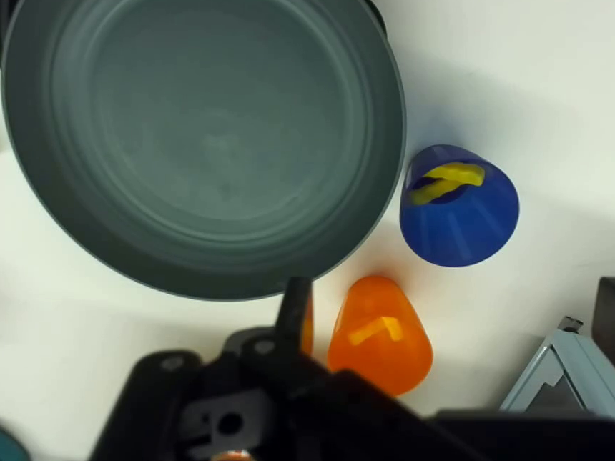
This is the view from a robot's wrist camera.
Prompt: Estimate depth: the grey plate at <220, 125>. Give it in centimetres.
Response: 38.2 centimetres

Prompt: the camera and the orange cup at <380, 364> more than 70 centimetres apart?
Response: no

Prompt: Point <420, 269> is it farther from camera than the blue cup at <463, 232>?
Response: yes

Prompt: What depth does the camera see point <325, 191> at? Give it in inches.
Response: 15.2 inches

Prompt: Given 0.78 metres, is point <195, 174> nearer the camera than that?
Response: yes

